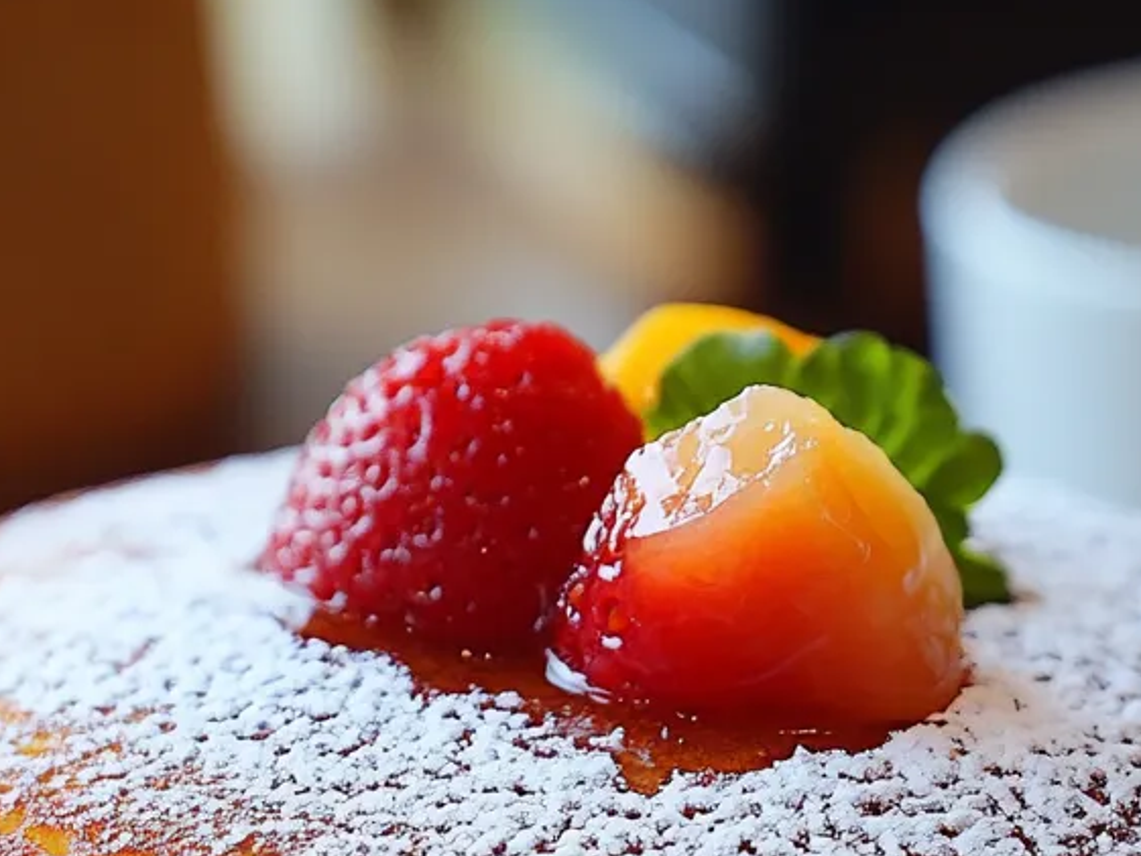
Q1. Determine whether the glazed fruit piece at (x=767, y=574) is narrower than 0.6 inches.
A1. No.

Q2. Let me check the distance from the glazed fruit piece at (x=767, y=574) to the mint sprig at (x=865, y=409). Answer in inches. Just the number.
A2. 1.5

